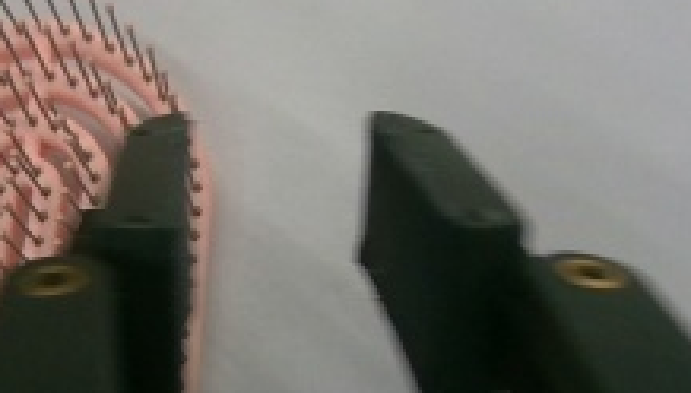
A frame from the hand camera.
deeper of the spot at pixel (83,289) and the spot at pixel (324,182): the spot at pixel (324,182)
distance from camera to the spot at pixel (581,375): 0.07 m
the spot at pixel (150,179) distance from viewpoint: 0.09 m
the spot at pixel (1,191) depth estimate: 0.14 m
